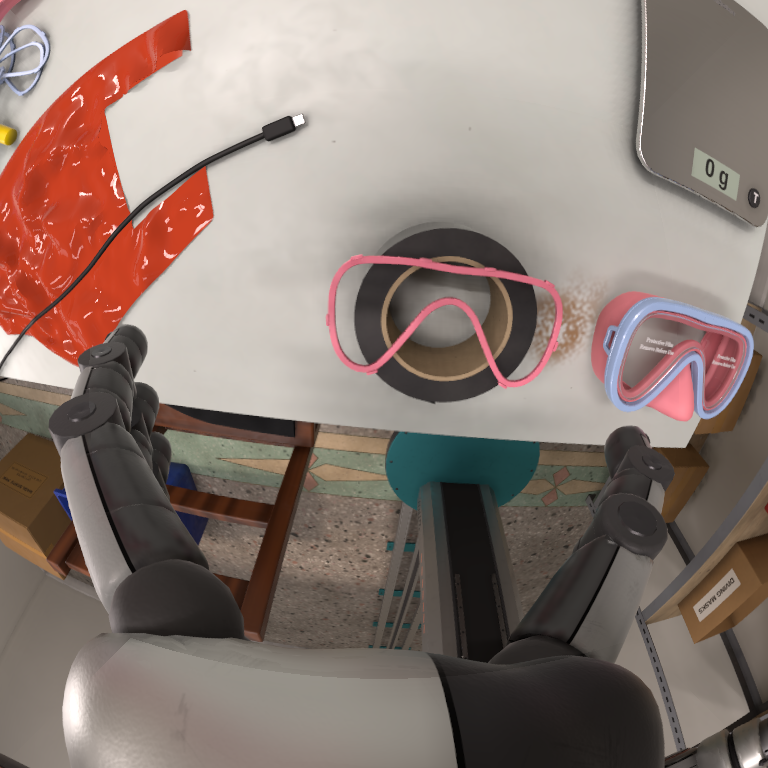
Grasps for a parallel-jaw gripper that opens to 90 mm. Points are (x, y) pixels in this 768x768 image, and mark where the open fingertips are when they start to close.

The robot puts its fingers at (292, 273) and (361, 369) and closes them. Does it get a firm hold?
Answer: No

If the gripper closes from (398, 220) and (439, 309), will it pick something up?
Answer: Yes

